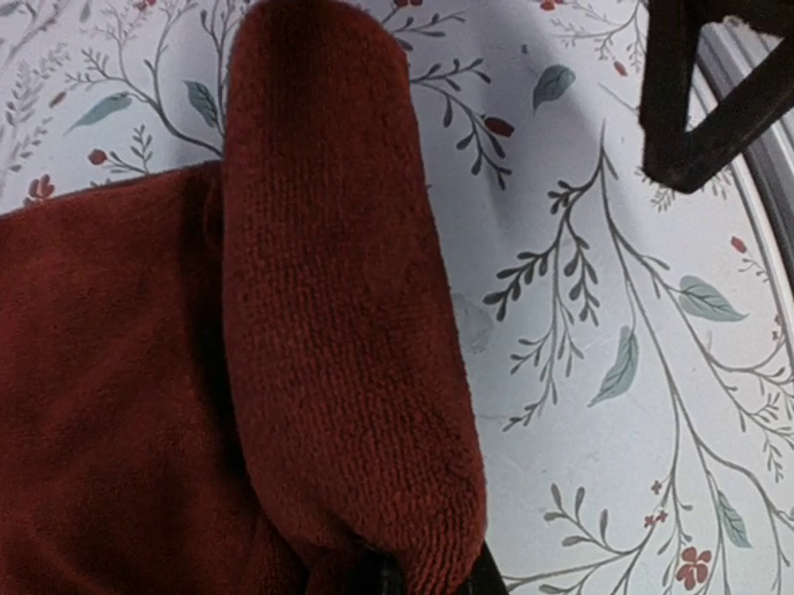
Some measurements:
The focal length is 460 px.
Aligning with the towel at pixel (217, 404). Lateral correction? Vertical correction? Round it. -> Left 5 centimeters; up 2 centimeters.
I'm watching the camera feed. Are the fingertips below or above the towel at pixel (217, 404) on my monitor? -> Below.
